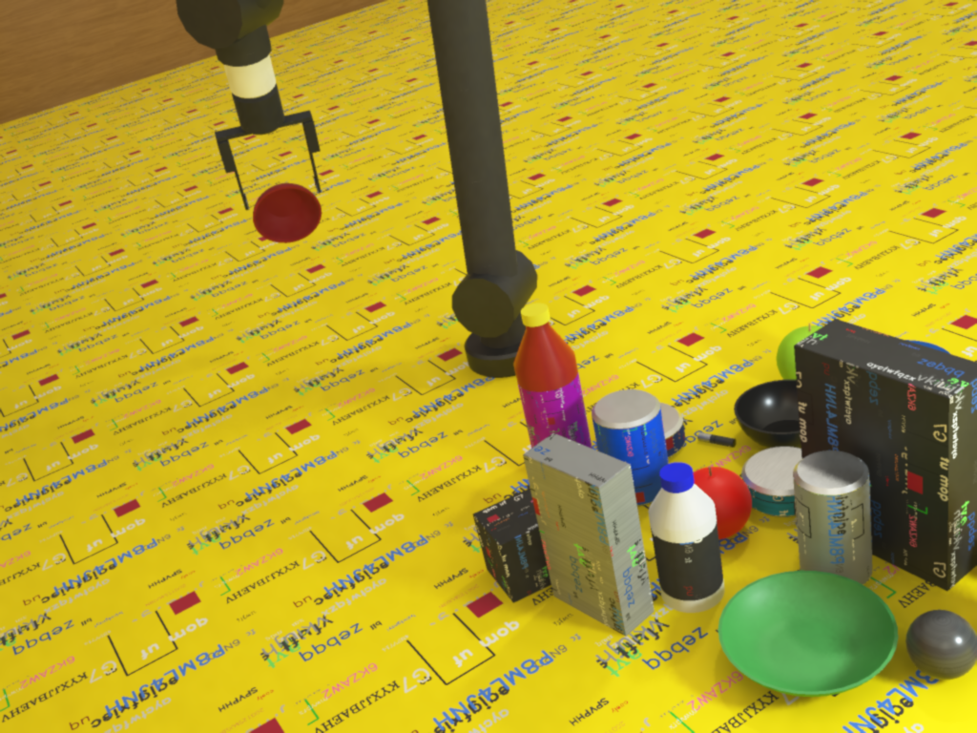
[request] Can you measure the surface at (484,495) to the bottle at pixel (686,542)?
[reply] Roughly 1.1 feet.
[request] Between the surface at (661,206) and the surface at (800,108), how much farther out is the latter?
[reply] Roughly 1.0 feet.
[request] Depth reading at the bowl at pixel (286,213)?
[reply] Roughly 5.2 feet.
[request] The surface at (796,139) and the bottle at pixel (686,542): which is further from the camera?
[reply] The surface at (796,139).
